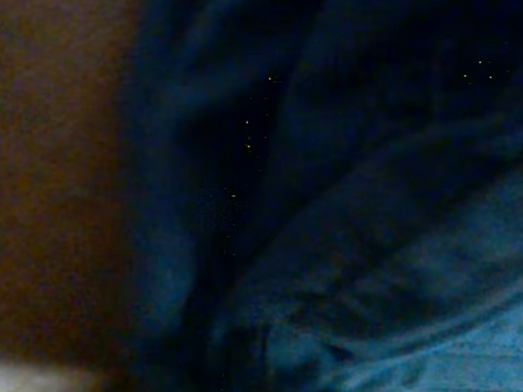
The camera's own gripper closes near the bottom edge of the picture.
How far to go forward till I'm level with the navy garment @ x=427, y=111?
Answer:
Projected onto the approach axis, the distance from the fingertips to the navy garment @ x=427, y=111 comes to 2.1 cm.
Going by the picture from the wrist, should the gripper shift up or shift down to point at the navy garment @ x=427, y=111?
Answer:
For the fingers to point right at the navy garment @ x=427, y=111, the wrist-cam view says move up.
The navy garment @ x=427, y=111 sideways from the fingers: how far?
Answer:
The lateral offset of the navy garment @ x=427, y=111 from the gripper fingertips is 3.5 cm right.
